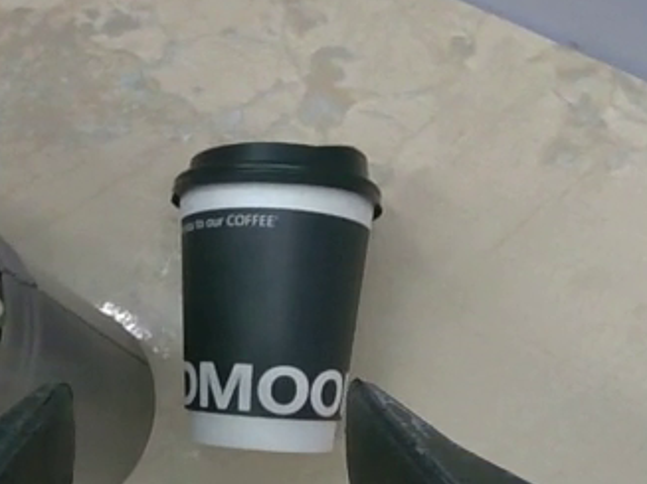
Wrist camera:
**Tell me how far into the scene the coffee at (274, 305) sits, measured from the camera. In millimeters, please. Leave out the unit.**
299

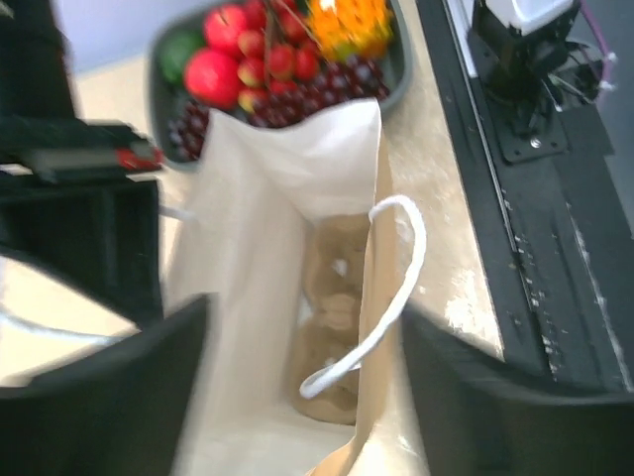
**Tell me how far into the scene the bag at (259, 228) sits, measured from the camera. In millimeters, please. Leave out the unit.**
329

